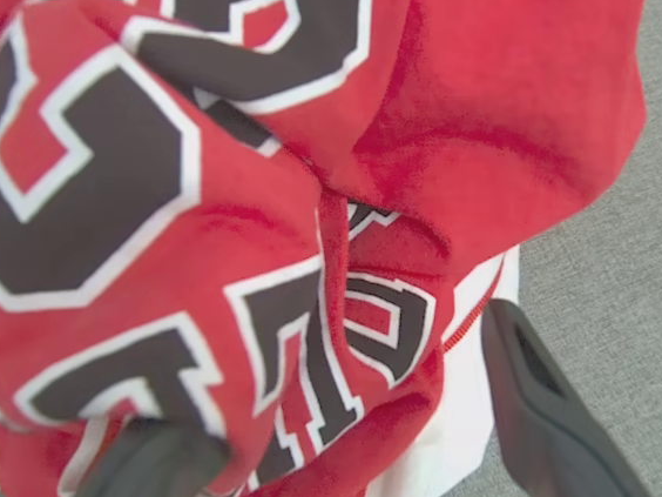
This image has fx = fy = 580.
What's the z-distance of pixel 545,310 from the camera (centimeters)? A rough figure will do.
17
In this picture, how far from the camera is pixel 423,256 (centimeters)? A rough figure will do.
12
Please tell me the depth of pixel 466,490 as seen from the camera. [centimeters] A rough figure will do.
15
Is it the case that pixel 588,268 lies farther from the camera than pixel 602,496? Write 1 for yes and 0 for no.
1
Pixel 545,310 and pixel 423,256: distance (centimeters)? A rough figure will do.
7
